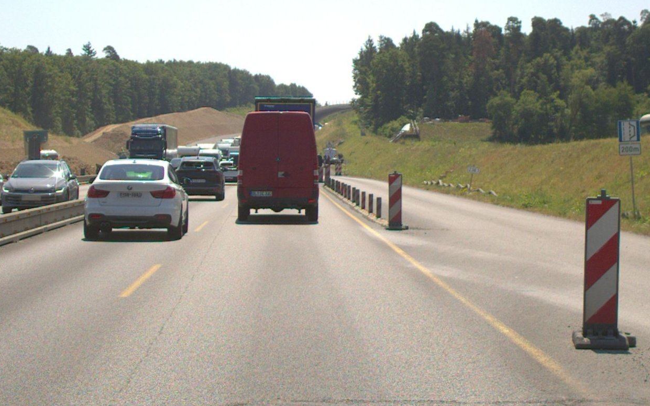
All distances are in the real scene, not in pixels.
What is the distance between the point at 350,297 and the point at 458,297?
1.20 m

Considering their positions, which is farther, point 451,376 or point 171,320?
point 171,320

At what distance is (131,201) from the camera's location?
32.1 metres

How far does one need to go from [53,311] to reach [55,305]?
80 cm

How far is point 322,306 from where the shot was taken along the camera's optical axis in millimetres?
18900

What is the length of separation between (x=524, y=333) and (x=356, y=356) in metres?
2.27

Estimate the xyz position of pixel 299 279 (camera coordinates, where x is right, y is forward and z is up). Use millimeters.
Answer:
(-321, 22368, -947)

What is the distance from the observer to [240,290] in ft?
66.9

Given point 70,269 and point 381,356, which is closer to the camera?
point 381,356

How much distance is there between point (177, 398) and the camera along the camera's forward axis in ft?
37.3

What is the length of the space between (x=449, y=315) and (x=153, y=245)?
13.3m

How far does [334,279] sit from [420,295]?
2711 millimetres

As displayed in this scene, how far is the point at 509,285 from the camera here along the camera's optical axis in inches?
857

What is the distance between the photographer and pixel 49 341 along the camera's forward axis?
1485 centimetres

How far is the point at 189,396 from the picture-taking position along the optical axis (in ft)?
37.4

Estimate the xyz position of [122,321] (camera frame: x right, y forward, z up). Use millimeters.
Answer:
(-1868, 16517, -1087)

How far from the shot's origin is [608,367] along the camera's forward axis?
1348 centimetres

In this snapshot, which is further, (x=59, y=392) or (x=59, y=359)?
(x=59, y=359)

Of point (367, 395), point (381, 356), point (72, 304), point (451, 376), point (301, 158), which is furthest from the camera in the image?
point (301, 158)

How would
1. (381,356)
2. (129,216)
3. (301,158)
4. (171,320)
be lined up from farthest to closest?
(301,158) → (129,216) → (171,320) → (381,356)

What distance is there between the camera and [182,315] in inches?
680

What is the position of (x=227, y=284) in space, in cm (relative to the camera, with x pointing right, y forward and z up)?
(-116, 2134, -96)

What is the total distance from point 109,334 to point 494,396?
480 cm
